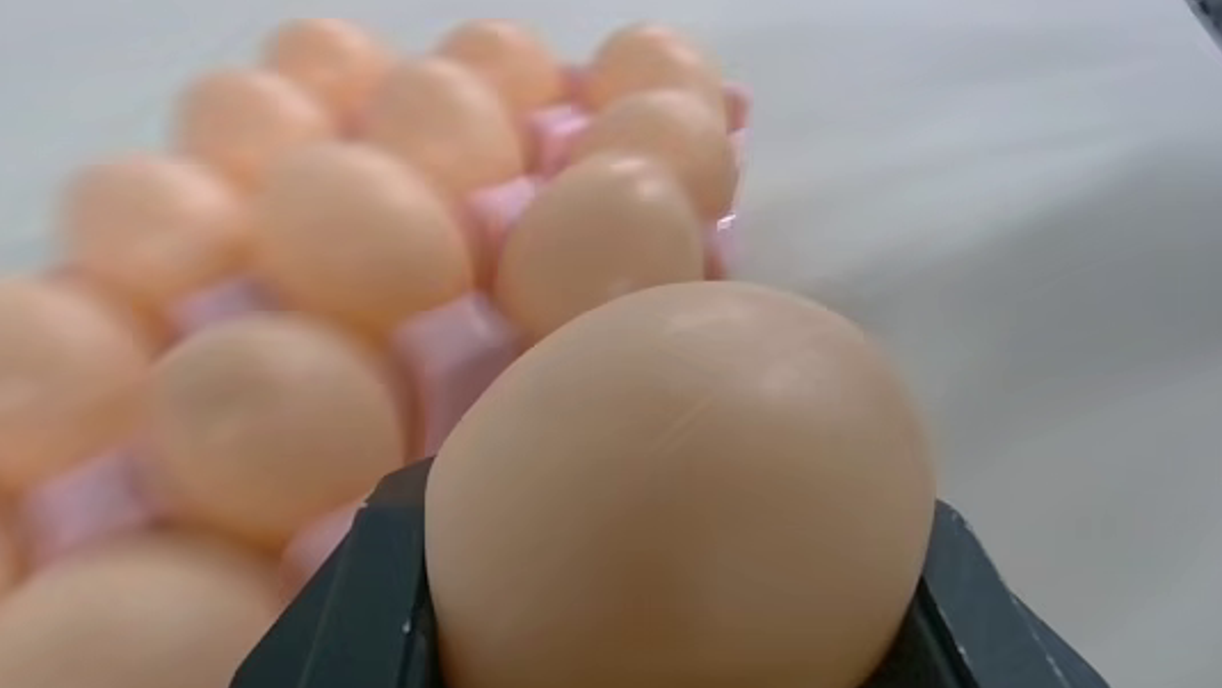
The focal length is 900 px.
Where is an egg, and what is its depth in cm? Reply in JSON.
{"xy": [679, 506], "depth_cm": 6.5}
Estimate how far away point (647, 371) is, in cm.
6.8
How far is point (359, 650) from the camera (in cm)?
6.4
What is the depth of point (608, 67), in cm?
23.3
